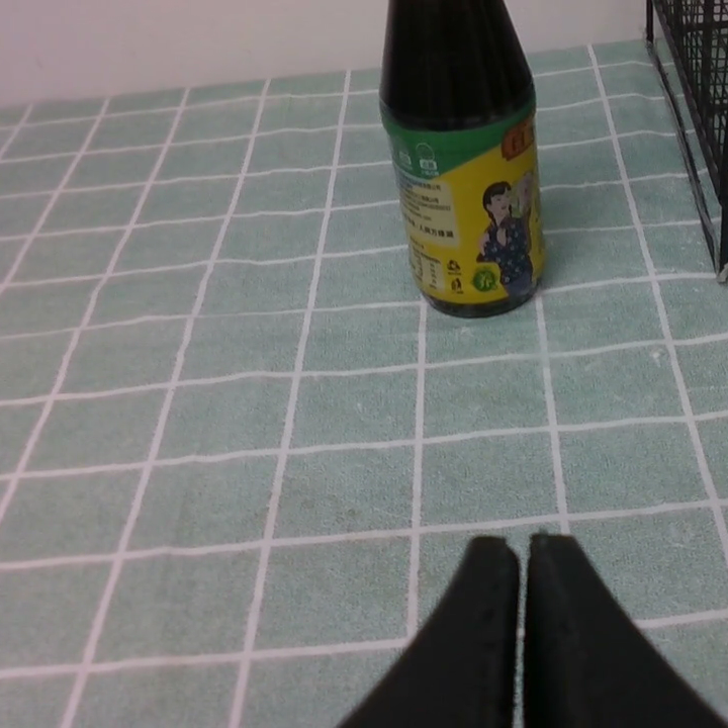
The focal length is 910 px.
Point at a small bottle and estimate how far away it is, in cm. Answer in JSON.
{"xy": [459, 102], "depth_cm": 31.2}
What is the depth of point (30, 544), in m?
0.30
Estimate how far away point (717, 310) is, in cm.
36.3
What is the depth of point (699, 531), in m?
0.29
